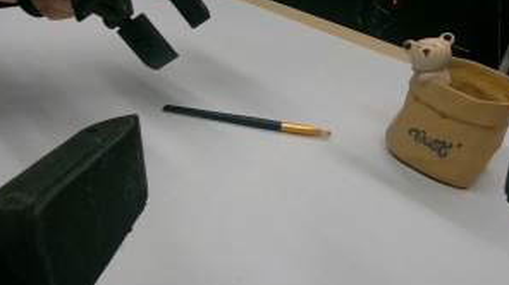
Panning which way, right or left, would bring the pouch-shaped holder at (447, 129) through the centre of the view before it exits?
right

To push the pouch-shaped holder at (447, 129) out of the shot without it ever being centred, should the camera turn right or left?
left

